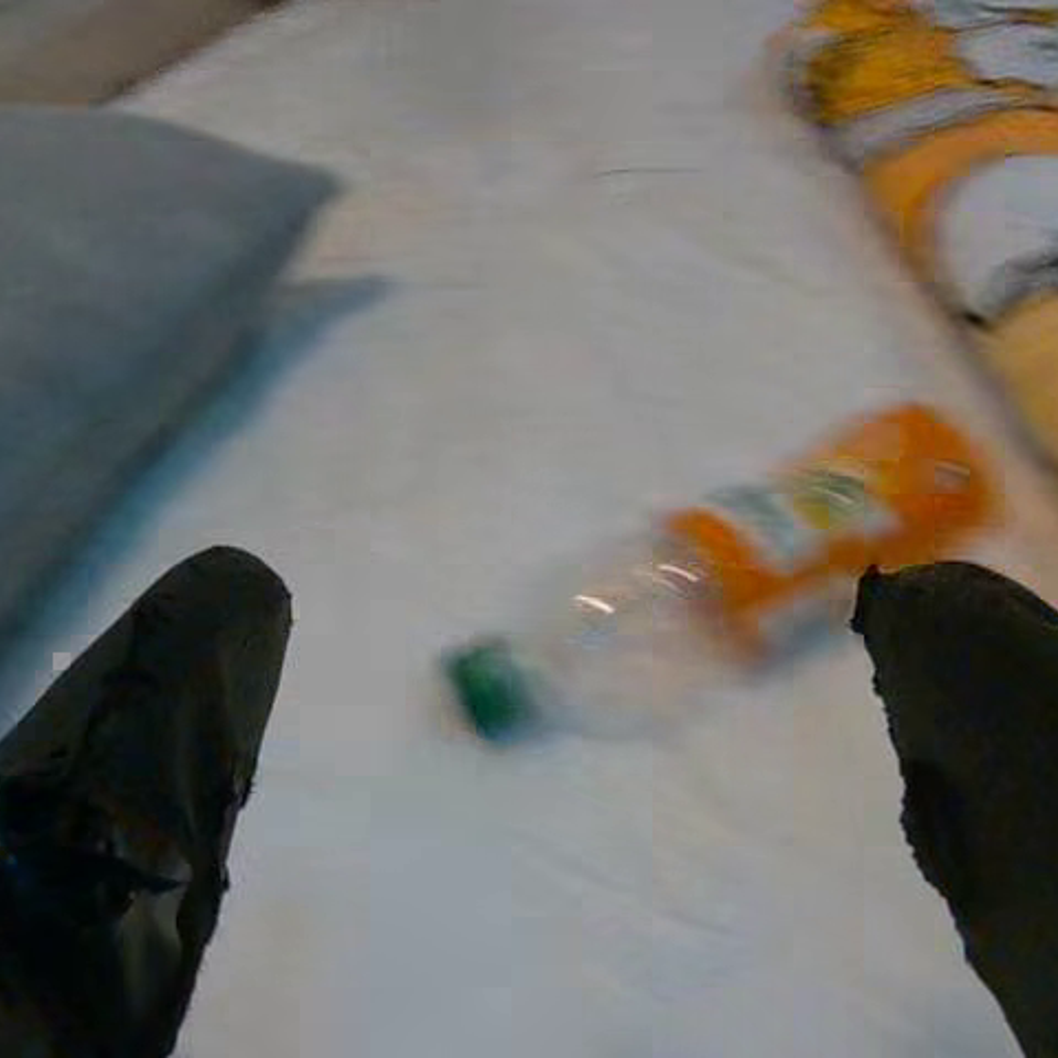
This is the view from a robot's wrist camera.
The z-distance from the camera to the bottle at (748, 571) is 0.266 m.
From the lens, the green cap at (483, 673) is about 0.279 m away.
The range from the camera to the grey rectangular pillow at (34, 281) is 0.351 m.
